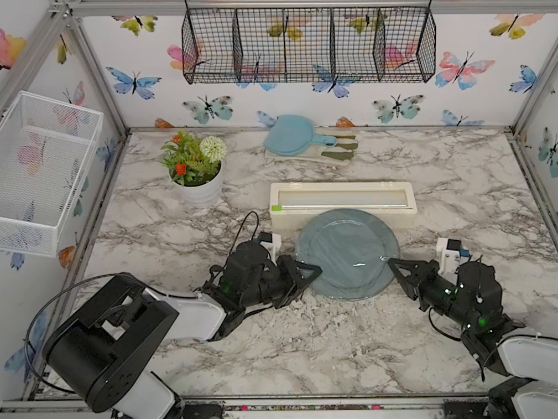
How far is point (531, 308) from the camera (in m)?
0.898
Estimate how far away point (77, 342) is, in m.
0.462
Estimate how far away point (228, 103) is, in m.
1.211
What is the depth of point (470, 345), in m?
0.678
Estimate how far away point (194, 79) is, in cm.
97.3
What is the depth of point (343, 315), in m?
0.886
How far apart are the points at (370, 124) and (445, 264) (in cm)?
57.0
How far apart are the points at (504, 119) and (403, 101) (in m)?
0.317
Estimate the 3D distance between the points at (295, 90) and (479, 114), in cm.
55.0
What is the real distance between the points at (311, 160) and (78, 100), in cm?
62.1
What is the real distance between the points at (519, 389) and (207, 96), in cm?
98.5
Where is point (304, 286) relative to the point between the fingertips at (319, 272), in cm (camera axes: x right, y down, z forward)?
-3.1, 0.9, -7.0
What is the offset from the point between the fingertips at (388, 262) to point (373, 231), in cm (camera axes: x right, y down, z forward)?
-2.2, -5.6, 5.6
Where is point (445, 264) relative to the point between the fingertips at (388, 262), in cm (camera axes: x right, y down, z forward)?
9.7, -0.8, -5.8
